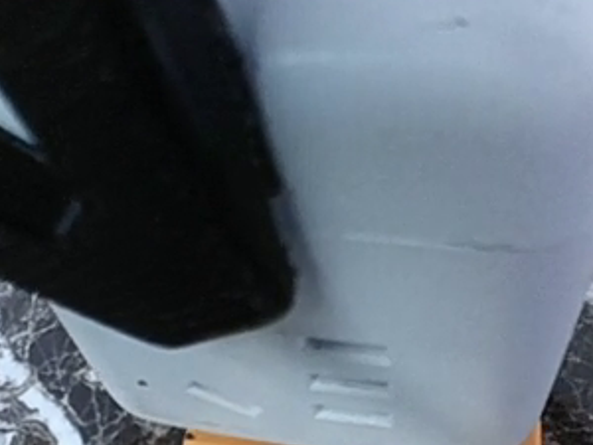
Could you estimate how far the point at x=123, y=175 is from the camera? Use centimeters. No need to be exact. 4 centimetres
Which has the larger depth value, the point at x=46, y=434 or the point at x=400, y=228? the point at x=46, y=434
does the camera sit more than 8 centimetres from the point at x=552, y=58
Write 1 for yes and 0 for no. 0
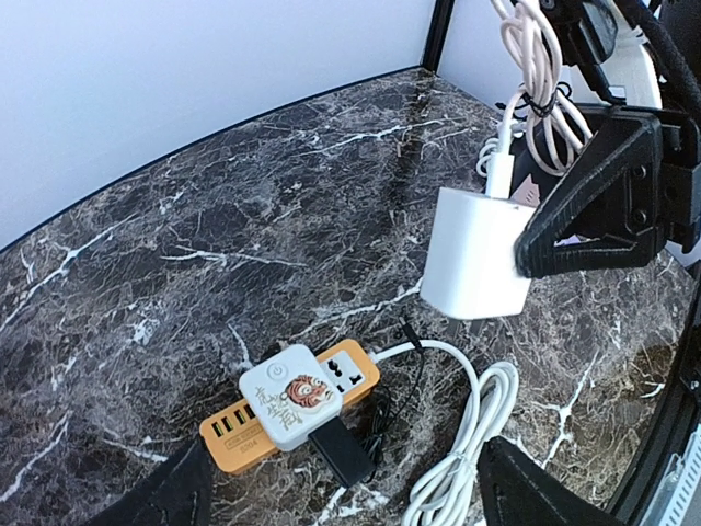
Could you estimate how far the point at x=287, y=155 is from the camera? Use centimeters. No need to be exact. 52 centimetres
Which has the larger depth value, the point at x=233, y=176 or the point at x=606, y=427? the point at x=233, y=176
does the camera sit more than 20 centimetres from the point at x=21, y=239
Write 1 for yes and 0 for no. 1
